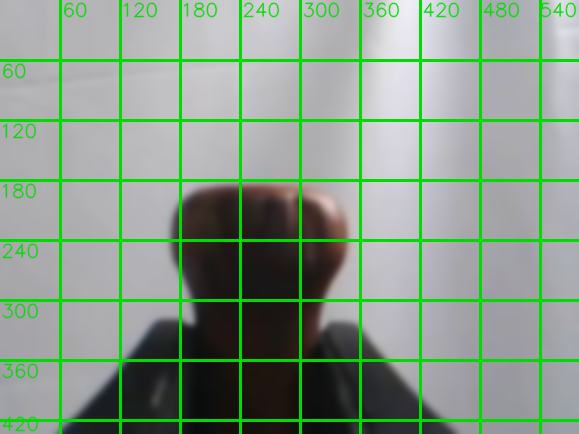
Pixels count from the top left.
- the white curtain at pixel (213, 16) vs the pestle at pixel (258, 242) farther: the white curtain
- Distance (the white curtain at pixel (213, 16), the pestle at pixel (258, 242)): 65 centimetres
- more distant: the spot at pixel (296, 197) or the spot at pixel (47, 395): the spot at pixel (47, 395)
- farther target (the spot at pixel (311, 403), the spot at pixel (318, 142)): the spot at pixel (318, 142)
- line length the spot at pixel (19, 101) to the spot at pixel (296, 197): 66 centimetres
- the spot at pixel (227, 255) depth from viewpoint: 11 centimetres
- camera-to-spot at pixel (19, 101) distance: 72 centimetres
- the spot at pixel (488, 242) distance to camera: 70 centimetres
